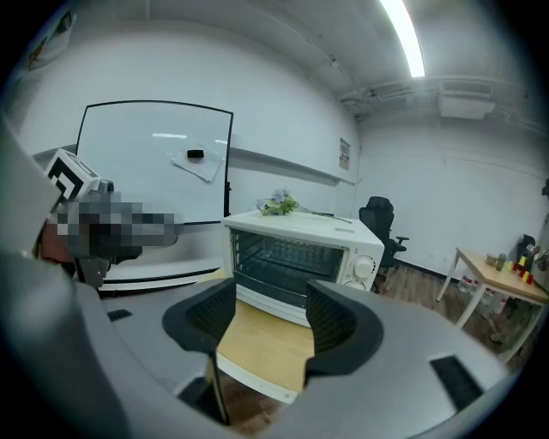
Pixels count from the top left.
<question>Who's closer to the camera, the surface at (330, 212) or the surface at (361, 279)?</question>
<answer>The nearer one is the surface at (361, 279).</answer>
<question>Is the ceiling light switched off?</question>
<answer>No, it's on</answer>
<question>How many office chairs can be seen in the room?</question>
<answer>One</answer>
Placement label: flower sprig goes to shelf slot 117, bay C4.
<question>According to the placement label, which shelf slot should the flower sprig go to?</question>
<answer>Slot 117</answer>
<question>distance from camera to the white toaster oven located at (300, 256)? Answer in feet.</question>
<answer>Roughly 1.8ft.</answer>
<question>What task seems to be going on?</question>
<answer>A gripper seems to be approaching a countertop oven, perhaps to use it or the item on top of it.</answer>
